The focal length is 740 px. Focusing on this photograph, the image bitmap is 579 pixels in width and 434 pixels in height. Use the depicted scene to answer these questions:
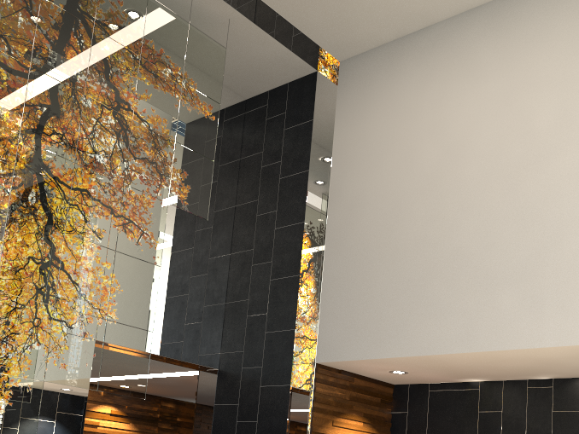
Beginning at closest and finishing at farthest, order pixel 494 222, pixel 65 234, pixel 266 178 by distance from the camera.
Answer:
pixel 65 234 → pixel 494 222 → pixel 266 178

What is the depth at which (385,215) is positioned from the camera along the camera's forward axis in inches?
272

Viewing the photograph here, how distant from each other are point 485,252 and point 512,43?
1824 millimetres

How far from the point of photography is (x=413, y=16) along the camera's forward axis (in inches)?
284

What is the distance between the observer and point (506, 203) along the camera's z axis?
19.9ft

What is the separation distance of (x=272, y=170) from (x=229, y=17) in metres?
1.56

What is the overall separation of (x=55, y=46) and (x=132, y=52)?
73 cm

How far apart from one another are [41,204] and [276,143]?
3.23 metres

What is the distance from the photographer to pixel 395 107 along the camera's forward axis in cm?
726

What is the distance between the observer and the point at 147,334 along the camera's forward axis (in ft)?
19.8

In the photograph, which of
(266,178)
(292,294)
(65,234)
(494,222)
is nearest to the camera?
(65,234)

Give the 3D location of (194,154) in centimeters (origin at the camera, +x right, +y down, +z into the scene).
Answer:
(-84, -53, 684)

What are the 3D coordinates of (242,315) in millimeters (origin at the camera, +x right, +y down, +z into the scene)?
(-494, 1030, 7771)

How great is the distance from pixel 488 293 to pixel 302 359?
1991 millimetres

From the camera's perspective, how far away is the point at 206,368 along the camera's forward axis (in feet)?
25.5

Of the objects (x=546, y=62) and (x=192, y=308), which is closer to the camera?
(x=546, y=62)

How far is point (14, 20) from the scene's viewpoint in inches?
227

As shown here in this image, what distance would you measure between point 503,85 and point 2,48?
155 inches

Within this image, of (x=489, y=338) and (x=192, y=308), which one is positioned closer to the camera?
(x=489, y=338)

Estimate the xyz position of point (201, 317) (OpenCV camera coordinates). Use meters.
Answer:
(-0.93, 1.05, 7.72)

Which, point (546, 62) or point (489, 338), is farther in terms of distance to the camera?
point (546, 62)

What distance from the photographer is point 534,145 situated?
20.0 ft

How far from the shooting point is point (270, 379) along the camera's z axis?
23.6 ft
